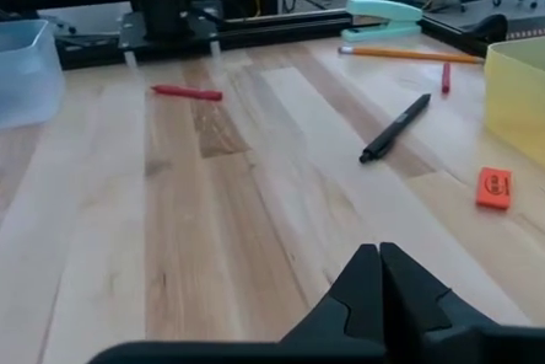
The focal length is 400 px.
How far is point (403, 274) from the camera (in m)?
0.083
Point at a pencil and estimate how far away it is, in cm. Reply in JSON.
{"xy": [346, 49], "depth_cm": 53.3}
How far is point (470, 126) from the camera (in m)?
0.360
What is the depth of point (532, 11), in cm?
385.6
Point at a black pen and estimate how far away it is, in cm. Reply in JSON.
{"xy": [379, 146], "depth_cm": 32.0}
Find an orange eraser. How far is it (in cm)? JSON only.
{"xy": [494, 180], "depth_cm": 28.1}
